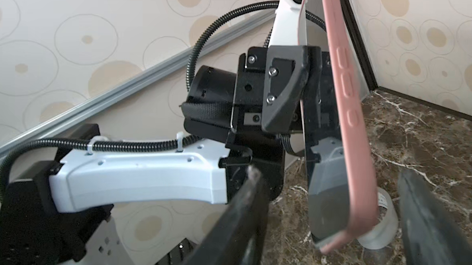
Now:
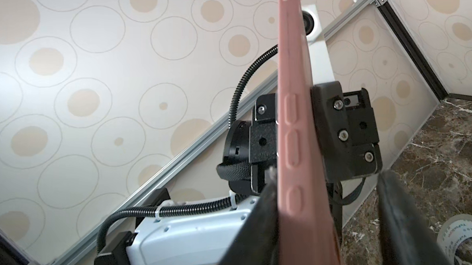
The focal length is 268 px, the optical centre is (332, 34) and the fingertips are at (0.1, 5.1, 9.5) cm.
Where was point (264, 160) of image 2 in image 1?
[247, 104]
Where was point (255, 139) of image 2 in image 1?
[241, 83]
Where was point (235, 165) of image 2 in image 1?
[206, 104]
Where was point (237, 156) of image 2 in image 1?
[203, 98]
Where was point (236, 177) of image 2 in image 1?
[206, 116]
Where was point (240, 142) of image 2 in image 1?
[207, 86]
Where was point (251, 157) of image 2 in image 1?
[235, 99]
